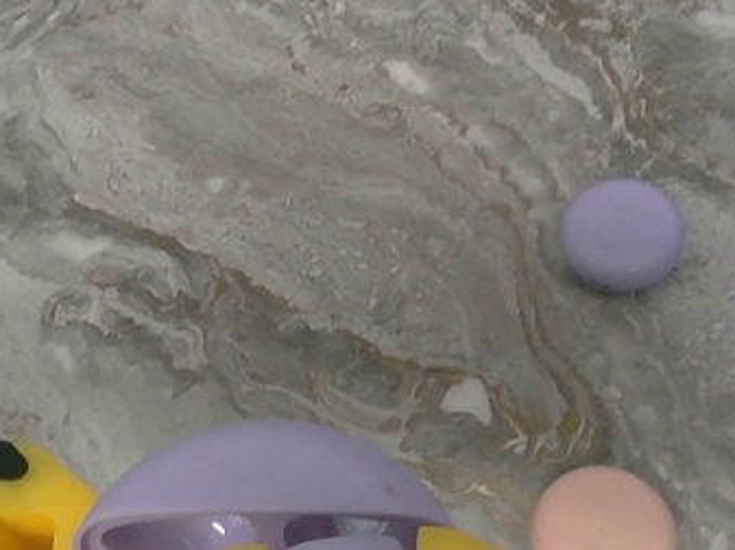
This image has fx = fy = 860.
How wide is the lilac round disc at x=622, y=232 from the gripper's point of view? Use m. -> ~0.049 m.
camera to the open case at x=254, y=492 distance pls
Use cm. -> ~9.7 cm.
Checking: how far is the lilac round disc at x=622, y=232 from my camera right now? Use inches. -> ~13.6 in.
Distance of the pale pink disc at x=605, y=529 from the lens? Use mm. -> ~292 mm.
